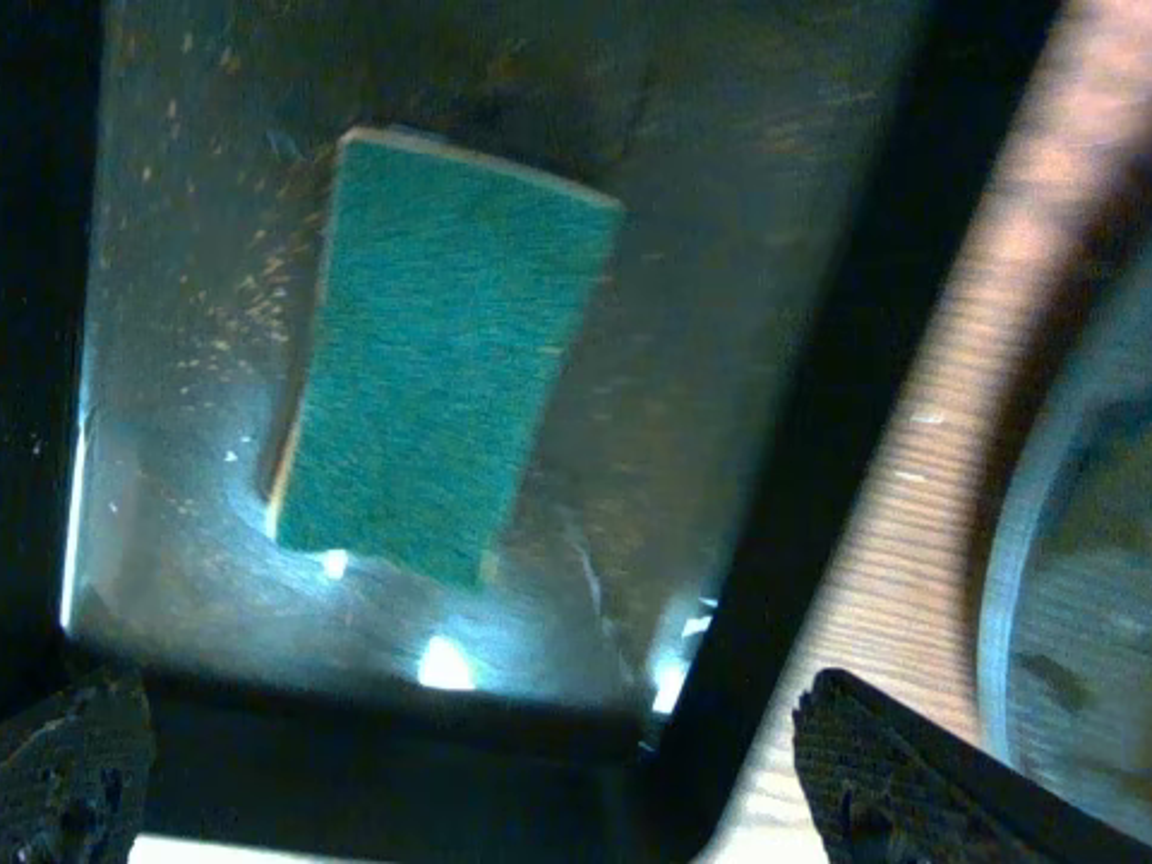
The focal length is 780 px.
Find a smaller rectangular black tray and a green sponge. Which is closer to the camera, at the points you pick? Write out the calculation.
Smaller rectangular black tray: pixel (829, 361), depth ~ 18.4 cm
Green sponge: pixel (438, 356), depth ~ 15.8 cm
Compare the depths: 15.8 < 18.4
Closer to the camera: green sponge
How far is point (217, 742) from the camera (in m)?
0.212
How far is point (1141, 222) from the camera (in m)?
0.191
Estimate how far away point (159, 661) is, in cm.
21.3
